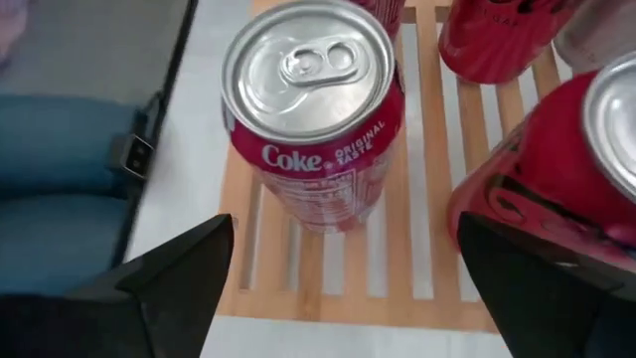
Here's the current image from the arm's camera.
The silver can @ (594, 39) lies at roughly 20.1 cm from the camera.
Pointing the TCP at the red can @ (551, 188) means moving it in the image up.
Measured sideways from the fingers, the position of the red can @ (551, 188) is 6.0 cm to the right.
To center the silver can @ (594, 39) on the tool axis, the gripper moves 16.4 cm to the right and 6.7 cm up.
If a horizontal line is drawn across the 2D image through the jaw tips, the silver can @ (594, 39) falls above it.
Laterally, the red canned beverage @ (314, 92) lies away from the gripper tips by 1.1 cm to the left.
